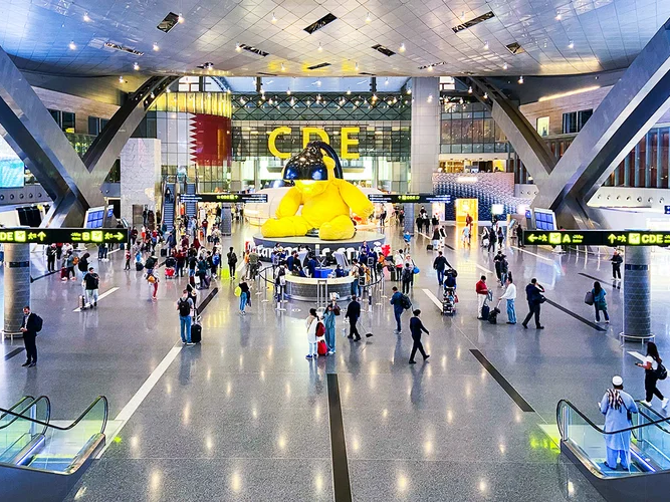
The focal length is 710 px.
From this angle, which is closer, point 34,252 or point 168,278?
point 168,278

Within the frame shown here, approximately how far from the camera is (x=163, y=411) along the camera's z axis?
1016 cm

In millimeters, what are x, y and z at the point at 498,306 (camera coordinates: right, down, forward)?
(4164, 1419, 18186)

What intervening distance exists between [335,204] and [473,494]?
23.8 metres

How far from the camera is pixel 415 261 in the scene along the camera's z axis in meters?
29.6

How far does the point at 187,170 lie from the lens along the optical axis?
6253cm

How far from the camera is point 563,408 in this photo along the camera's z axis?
8707mm

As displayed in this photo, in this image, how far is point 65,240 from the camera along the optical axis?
14258 mm

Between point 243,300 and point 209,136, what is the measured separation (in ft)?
162

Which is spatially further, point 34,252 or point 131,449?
point 34,252

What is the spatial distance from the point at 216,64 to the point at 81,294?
18.8m

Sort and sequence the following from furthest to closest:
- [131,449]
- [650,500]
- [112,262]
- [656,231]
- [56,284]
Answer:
1. [112,262]
2. [56,284]
3. [656,231]
4. [131,449]
5. [650,500]

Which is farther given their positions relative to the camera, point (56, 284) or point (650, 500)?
point (56, 284)

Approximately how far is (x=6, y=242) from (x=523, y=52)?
24.5 meters

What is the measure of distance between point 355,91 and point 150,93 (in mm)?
40344

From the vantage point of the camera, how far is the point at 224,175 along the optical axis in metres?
69.1

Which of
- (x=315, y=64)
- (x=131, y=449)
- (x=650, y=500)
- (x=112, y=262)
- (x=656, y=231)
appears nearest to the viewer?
(x=650, y=500)

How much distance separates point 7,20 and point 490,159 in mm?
48859

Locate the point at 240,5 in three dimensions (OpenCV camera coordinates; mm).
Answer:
(-3254, -8459, 24462)

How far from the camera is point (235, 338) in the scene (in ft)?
49.5

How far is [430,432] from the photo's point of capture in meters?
9.43

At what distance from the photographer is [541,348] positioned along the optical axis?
563 inches

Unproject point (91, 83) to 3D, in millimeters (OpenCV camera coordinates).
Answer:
(-15125, -10405, 44020)
